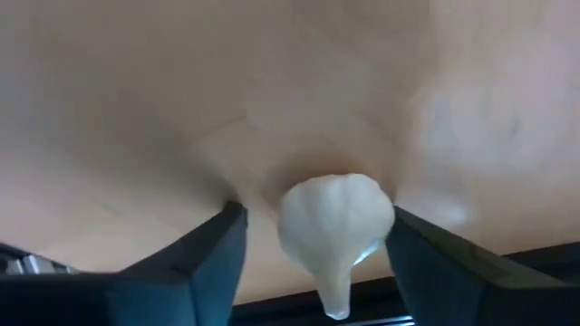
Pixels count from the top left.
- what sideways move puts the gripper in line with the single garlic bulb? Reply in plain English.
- It's 0.3 centimeters to the right.
